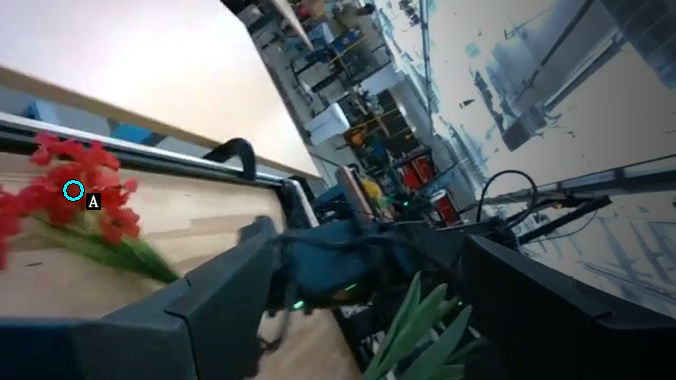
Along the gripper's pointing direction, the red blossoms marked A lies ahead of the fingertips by 7.9 inches.
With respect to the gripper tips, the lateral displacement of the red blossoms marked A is 10.3 inches to the left.
